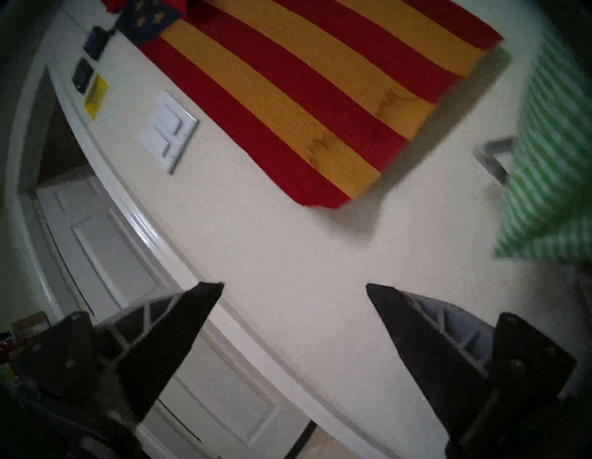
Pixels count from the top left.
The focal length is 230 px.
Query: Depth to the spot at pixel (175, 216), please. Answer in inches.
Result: Around 16.0 in.
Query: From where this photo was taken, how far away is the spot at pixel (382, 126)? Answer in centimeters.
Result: Maybe 26.1 cm.
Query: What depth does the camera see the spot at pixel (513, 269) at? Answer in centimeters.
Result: I'd say 23.9 cm.
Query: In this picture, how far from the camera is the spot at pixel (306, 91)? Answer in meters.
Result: I'd estimate 0.287 m.
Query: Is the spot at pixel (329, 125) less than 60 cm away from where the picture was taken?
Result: yes
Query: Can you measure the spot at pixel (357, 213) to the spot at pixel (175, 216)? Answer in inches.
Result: Somewhere around 12.8 in.
